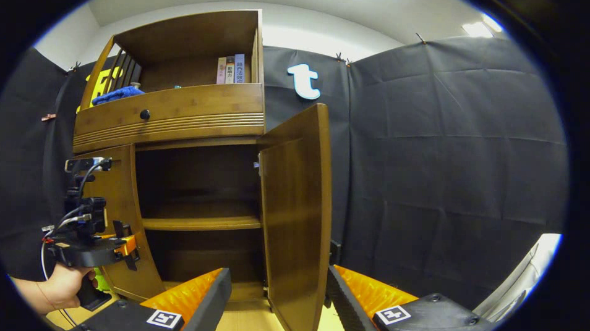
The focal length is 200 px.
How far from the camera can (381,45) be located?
145.0 centimetres

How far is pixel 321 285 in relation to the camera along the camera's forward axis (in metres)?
0.185

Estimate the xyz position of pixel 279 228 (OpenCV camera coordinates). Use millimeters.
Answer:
(-25, 124, 324)

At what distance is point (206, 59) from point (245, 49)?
0.199m

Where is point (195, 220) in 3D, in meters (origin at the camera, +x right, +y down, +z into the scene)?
(-0.269, 0.167, 0.471)

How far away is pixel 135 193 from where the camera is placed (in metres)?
0.313

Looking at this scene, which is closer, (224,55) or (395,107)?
(224,55)

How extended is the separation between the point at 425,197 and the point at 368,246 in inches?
19.07

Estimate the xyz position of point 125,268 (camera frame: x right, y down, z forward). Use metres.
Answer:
(-0.435, 0.296, 0.301)

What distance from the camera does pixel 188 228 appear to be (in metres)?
0.415

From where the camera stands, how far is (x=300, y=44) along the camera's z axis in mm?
1156

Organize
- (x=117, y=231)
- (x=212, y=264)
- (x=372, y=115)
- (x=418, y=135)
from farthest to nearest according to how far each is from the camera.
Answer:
(x=372, y=115) → (x=418, y=135) → (x=212, y=264) → (x=117, y=231)

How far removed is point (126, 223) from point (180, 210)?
262mm

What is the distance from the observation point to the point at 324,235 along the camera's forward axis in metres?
0.183

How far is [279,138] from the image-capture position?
0.295 meters

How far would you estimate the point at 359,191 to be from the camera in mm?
1159

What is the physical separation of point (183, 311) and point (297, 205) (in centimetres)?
19.3

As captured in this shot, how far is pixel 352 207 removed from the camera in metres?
1.196

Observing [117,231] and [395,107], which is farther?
[395,107]

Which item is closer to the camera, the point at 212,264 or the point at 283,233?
the point at 283,233

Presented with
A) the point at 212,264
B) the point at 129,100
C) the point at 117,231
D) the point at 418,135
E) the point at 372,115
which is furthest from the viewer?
the point at 372,115

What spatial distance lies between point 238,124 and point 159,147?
0.203m

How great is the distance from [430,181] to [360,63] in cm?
98.3
